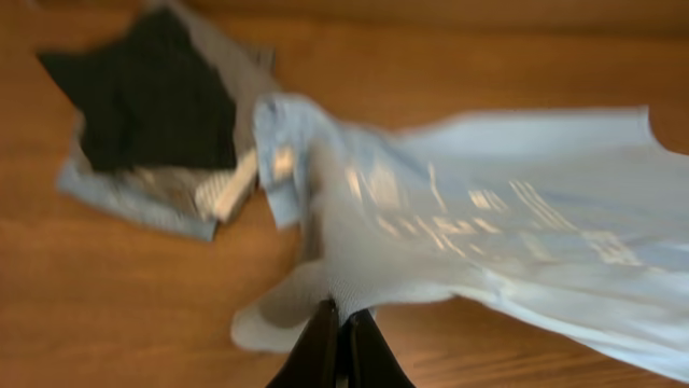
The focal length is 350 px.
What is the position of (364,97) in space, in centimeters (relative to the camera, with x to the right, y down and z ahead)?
(3.0, -16.1, 58.0)

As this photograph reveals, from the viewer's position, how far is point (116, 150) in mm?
402

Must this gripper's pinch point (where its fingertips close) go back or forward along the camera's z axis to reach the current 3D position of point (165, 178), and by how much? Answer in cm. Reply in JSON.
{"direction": "forward", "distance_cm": 32.9}

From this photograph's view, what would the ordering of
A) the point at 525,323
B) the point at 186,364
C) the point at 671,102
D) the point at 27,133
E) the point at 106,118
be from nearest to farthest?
the point at 106,118, the point at 186,364, the point at 525,323, the point at 27,133, the point at 671,102

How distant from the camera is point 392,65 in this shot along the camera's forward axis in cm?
60.0

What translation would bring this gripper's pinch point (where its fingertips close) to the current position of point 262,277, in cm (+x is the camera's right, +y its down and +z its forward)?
(-11.7, 8.3, 39.7)

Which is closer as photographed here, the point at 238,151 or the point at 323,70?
the point at 238,151

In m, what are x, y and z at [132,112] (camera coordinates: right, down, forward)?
(-0.255, -0.098, 0.415)

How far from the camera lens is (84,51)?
1.405ft

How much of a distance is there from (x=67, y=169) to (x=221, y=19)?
34.4cm

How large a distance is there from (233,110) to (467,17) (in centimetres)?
43.4

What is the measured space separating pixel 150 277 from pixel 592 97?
0.767 meters

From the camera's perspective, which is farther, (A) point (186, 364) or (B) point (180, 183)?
(A) point (186, 364)

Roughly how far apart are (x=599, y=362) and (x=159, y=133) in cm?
65.8

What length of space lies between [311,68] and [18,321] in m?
0.551

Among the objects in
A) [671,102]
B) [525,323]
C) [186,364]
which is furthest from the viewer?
[671,102]

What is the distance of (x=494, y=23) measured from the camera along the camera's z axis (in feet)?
2.013

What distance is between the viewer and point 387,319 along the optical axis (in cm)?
48.6

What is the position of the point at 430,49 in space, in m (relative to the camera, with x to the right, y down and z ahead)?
(0.148, -0.257, 0.614)

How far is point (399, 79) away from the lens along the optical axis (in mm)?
594

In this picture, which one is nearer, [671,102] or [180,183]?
[180,183]

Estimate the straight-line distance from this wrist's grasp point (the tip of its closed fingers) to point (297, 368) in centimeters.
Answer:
3.6

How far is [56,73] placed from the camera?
40.8 centimetres

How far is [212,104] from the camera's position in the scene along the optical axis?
0.447 m

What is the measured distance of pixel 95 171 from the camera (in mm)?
409

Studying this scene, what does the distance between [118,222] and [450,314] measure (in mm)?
493

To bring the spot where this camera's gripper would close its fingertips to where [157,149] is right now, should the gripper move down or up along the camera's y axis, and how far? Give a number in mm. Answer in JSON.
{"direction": "up", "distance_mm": 88}
